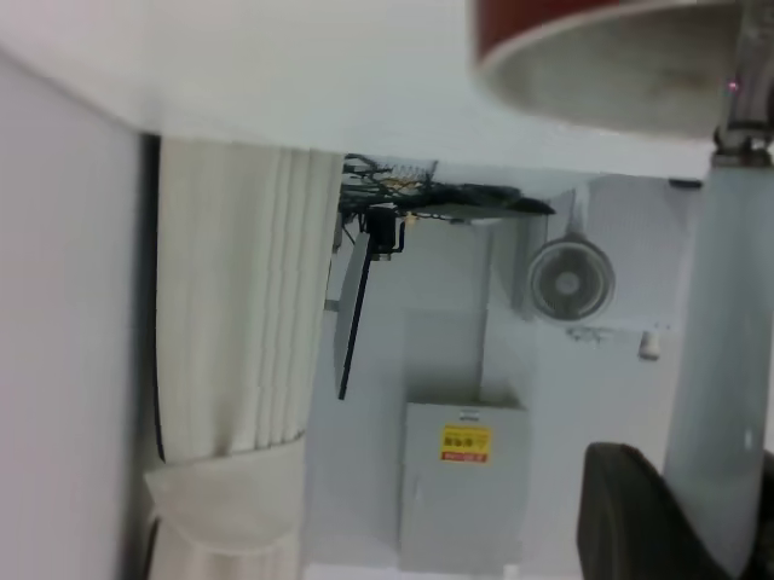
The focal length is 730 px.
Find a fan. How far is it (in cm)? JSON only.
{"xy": [570, 280], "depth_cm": 313.3}
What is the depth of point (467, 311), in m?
3.571
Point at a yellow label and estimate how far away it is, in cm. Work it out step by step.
Position in the image: (465, 444)
Opposite edges: (441, 442), (489, 445)
Size in pixels = √((489 − 441)² + (445 − 442)²) = 48 px
Physical size ≈ 23.3 cm
Depth = focal length × physical size ÷ size in pixels = 730 × 23.3 ÷ 48 = 354.4 cm
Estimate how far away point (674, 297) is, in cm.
332.8
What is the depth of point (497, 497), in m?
3.565
